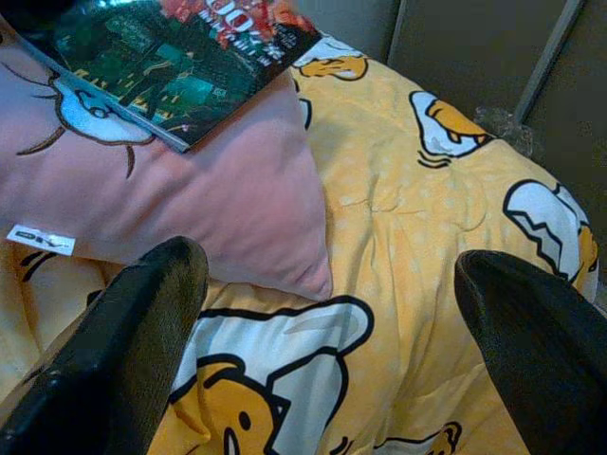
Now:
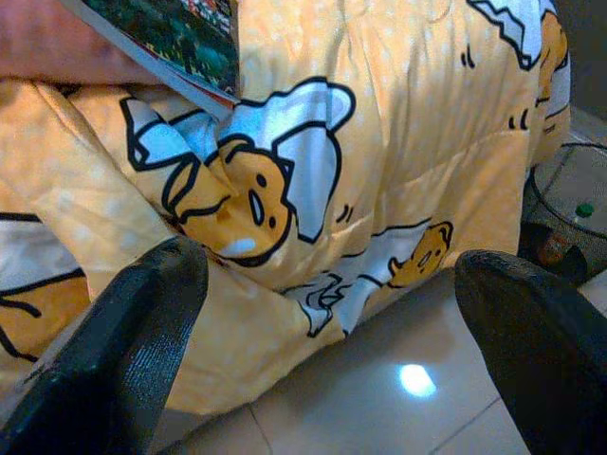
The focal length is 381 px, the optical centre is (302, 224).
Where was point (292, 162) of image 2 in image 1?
[288, 401]
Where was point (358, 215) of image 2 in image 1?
[357, 445]
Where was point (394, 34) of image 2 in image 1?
[425, 242]
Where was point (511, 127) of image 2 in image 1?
hidden
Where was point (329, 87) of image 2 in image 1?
[346, 303]
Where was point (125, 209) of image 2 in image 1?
out of view
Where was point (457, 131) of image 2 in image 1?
hidden
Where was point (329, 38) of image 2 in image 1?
[353, 242]
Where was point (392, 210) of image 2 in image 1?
[396, 424]
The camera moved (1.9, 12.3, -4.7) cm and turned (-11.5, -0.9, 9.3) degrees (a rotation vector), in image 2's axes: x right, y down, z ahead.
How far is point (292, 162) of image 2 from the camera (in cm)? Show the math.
Same point in image 1: (288, 401)
Lens distortion: small
Without the rotation = (288, 401) rotated by (11.5, 0.9, -9.3) degrees = (316, 315)
Parallax in y = 315 − 162 = 153 px
Pixels from centre = 315 − 224 = 91 px
Depth = (focal length × move down − pixels from centre × move ahead) / parallax = (381 × 12.3 − 91 × (-4.7)) / 153 = (4686.3 − (-427.7)) / 153 = 5114 / 153 = 33.4 cm
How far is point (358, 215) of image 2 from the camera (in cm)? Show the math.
Same point in image 1: (357, 445)
Lens distortion: small
Without the rotation = (357, 445) rotated by (11.5, 0.9, -9.3) degrees = (384, 342)
Parallax in y = 342 − 215 = 127 px
Pixels from centre = 342 − 224 = 118 px
Depth = (focal length × move down − pixels from centre × move ahead) / parallax = (381 × 12.3 − 118 × (-4.7)) / 127 = (4686.3 − (-554.6)) / 127 = 5240.9 / 127 = 41.3 cm
